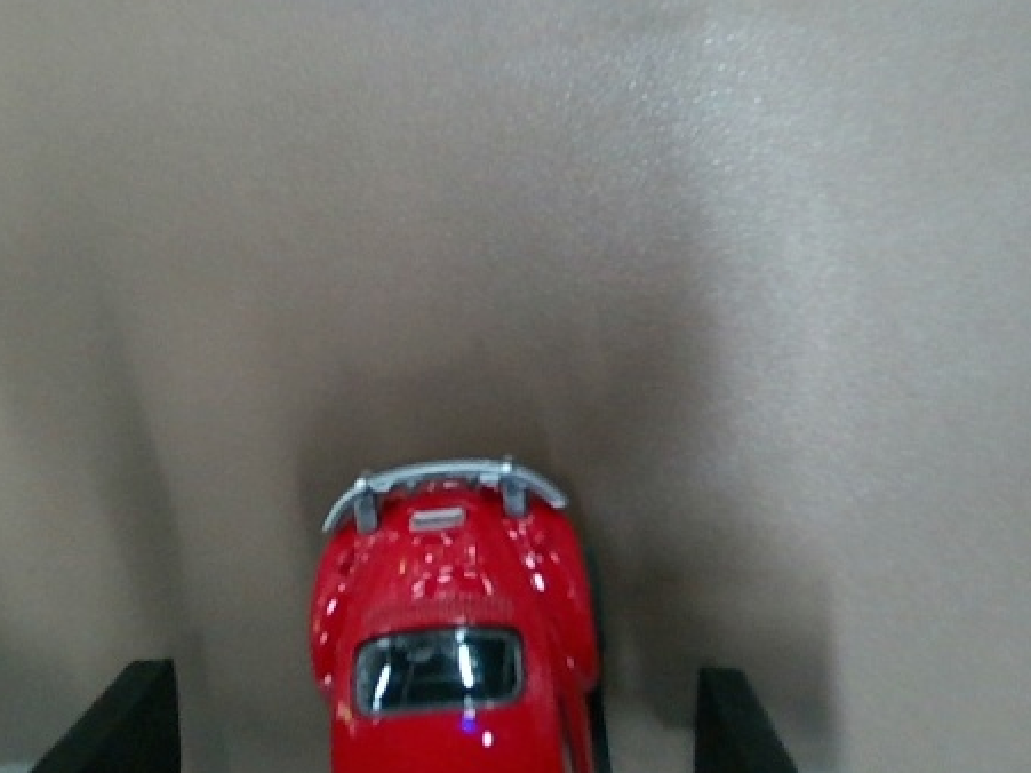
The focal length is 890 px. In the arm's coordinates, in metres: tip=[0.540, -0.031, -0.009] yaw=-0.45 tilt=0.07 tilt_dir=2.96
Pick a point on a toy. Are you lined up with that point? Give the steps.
Toy: at (456, 648)
Where the gripper would land: (445, 689)
Offset right in the image ≈ 0.007 m
Offset up in the image ≈ 0.028 m
Image right, in the arm's axes = (cos(yaw), sin(yaw)) = (cos(-0.45), sin(-0.45)) = (0.900, -0.435)
Image up, in the arm's axes = (-sin(yaw), cos(yaw)) = (0.435, 0.900)
Move = offset right · image right + offset up · image up = 0.007 · (0.900, -0.435) + 0.028 · (0.435, 0.900) = (0.018, 0.022) m
Goal = tip + move = (0.540, -0.031) + (0.018, 0.022) = (0.558, -0.009) m
Length of the move = √(0.018² + 0.022²) = 0.028 m
Lined up (within 0.02 m)? 0.028 ≥ 0.02, so no
